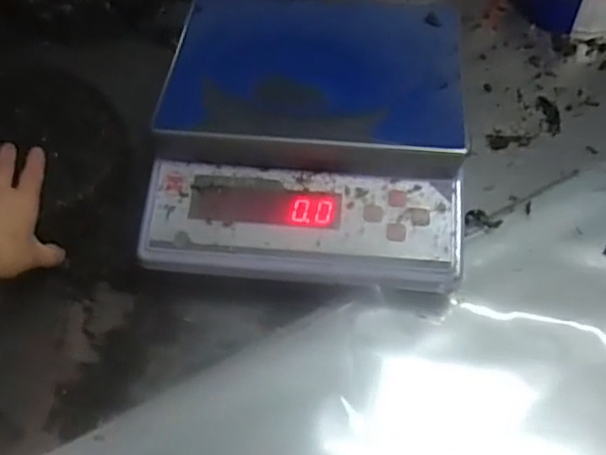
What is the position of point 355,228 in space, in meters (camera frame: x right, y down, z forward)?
(0.045, 0.001, 0.556)

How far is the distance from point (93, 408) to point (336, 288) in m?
0.225

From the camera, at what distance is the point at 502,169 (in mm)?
684

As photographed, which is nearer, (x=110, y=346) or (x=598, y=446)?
(x=598, y=446)

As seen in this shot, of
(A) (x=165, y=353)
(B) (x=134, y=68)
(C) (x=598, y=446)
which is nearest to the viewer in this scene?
(C) (x=598, y=446)

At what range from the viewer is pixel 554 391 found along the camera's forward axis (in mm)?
524

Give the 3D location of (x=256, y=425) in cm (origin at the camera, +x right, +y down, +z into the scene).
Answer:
(-3.7, 15.5, 51.5)

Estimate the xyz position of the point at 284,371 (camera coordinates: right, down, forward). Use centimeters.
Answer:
(-1.5, 11.8, 53.9)

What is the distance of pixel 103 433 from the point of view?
0.520m

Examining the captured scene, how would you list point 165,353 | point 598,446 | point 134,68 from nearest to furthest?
point 598,446, point 165,353, point 134,68

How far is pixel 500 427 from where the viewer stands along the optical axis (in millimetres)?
521

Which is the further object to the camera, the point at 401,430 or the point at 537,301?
the point at 537,301

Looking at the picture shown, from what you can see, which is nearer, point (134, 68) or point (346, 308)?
point (346, 308)

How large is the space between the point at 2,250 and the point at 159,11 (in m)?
0.449

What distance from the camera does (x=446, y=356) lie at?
53.7 centimetres

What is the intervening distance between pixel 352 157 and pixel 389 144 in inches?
1.38

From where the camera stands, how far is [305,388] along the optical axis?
0.527m

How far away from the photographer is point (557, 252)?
0.603 metres

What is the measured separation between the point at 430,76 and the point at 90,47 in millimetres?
442

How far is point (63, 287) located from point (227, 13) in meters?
0.316

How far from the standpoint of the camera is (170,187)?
1.878 feet

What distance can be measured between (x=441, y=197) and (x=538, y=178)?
17.0 centimetres

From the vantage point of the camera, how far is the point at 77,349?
56.7cm
